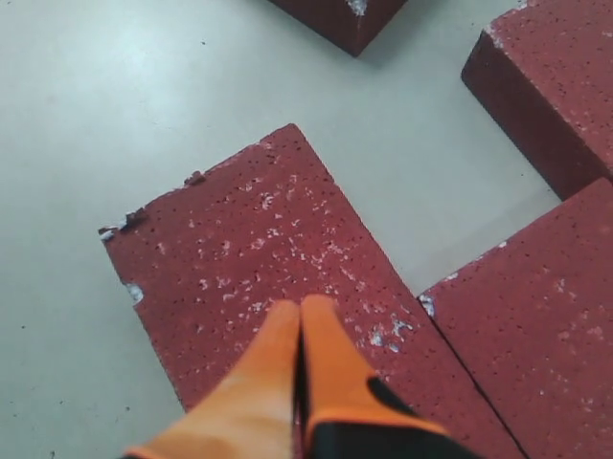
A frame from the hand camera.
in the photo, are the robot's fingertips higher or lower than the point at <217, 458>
The robot's fingertips are higher in the photo.
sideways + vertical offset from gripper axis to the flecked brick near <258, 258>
It's 2.2 centimeters to the left and 3.4 centimeters down.
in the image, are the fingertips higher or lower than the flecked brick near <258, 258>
In the image, the fingertips appear lower than the flecked brick near <258, 258>.
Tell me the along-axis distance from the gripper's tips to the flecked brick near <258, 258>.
I'd say 11.2 centimeters.
